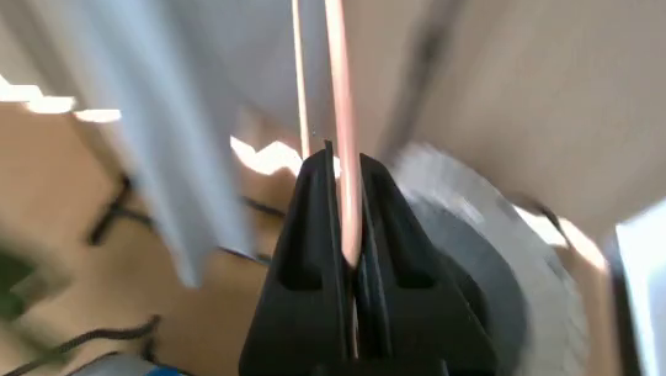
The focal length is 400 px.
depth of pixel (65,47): 104.7 cm
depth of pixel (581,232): 125.0 cm
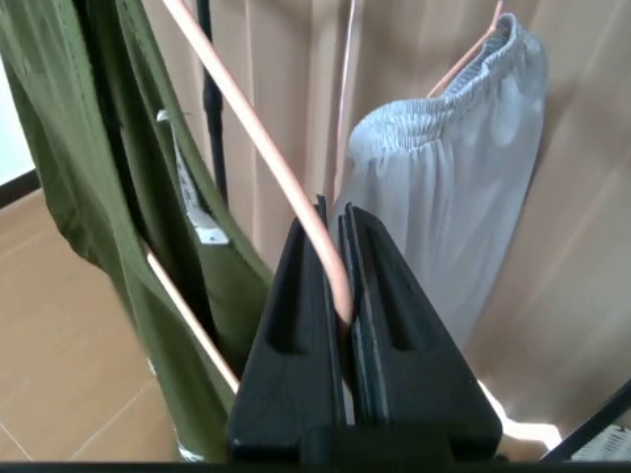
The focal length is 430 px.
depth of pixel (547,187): 73.6 cm
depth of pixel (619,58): 56.4 cm
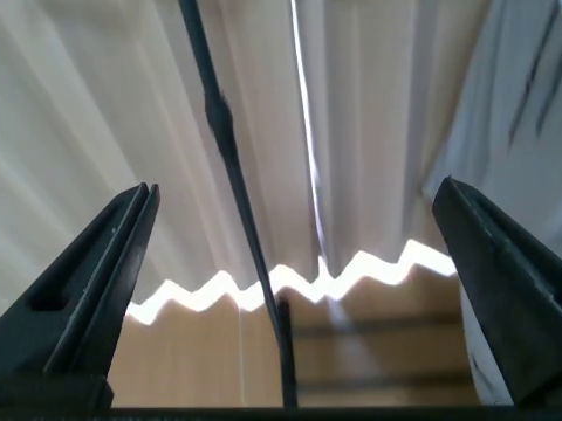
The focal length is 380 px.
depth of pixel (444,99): 79.3 cm
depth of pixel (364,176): 96.9 cm
